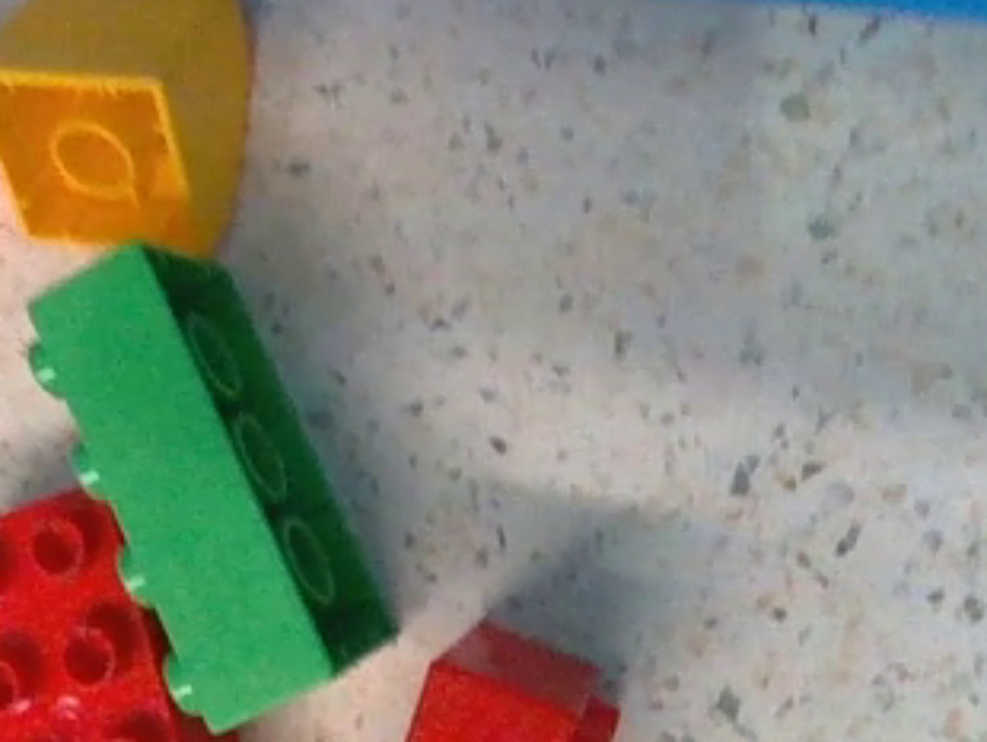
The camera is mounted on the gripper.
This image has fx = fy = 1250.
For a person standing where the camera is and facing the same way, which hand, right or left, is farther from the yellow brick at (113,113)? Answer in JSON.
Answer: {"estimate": "right"}
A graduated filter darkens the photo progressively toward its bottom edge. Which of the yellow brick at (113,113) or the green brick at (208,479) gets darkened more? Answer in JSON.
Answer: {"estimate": "the green brick"}
